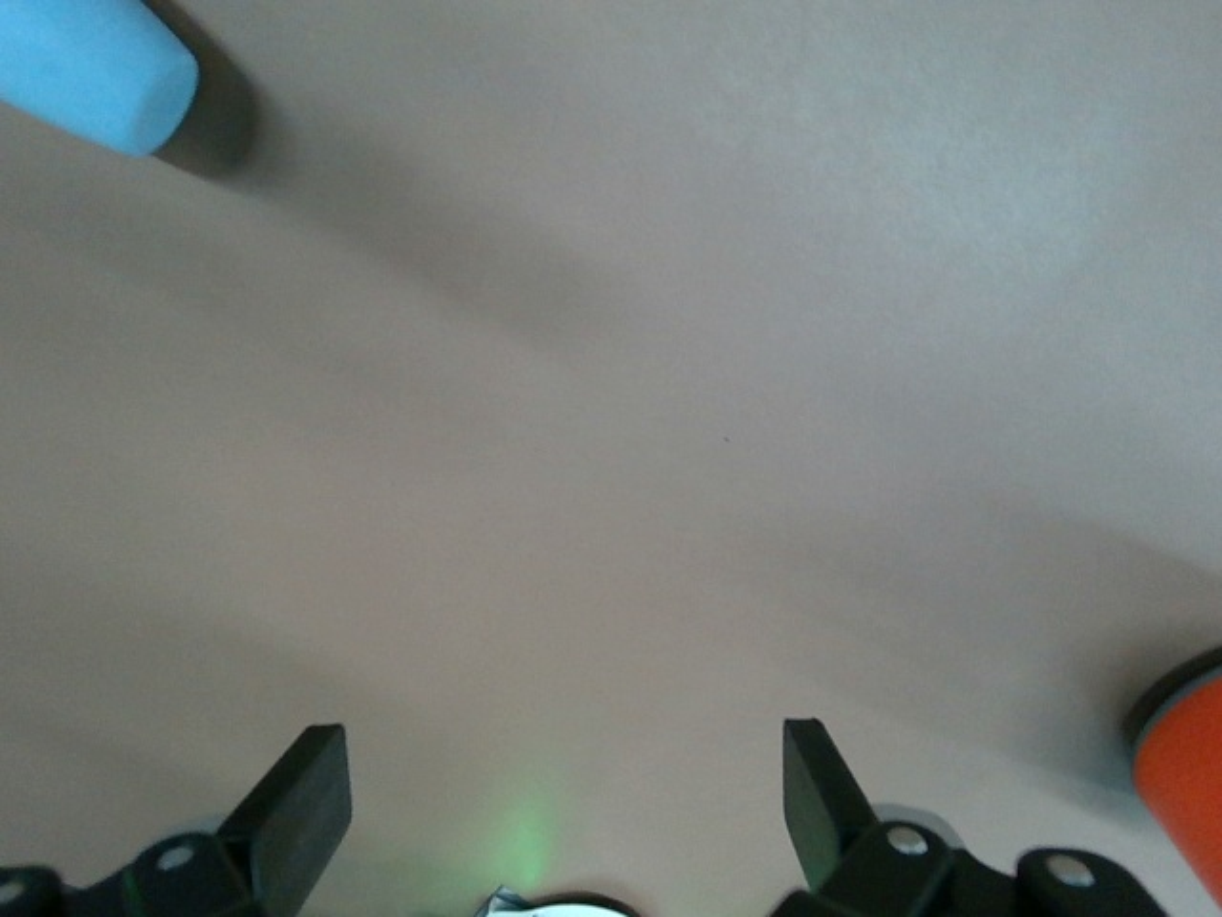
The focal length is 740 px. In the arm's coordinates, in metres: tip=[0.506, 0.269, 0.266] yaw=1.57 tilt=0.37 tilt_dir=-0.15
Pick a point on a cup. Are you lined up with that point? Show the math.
Cup: at (86, 65)
Going straight down, the gripper lands at: (619, 342)
Error right in the picture ≈ -0.206 m
Error up in the picture ≈ 0.134 m
Picture right, in the arm's axes = (cos(yaw), sin(yaw)) = (cos(1.57), sin(1.57)) = (0.001, 1.000)
Picture up, in the arm's axes = (-sin(yaw), cos(yaw)) = (-1.000, 0.001)
Move = error right × picture right + error up × picture up = -0.206 × (0.001, 1.000) + 0.134 × (-1.000, 0.001) = (-0.134, -0.206) m
New position = tip + move = (0.506, 0.269) + (-0.134, -0.206) = (0.372, 0.063) m
Length of the move = √((-0.134)² + (-0.206)²) = 0.246 m
Lined up (within 0.02 m)? 0.246 ≥ 0.02, so no
